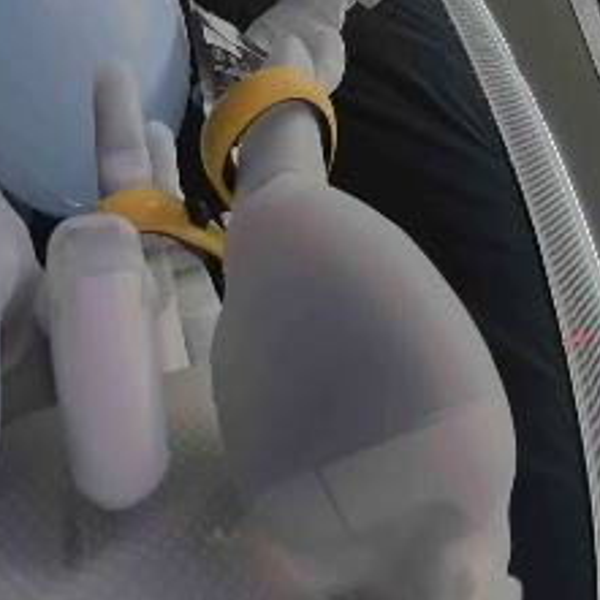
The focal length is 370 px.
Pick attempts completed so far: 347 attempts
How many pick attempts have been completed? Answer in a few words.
347 attempts
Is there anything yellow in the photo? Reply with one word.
Yes
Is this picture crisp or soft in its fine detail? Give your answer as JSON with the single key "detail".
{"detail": "soft"}
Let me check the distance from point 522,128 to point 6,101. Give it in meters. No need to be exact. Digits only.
1.9
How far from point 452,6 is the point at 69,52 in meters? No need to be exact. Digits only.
2.3
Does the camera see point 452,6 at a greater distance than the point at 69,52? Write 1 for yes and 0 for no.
1
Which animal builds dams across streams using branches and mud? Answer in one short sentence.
The beaver builds dams across streams.
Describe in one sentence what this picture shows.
Pale grey, rounded gripper parts reach toward yellow loops with dark inner edges, with a smooth light blue object on the left and black material on the right.
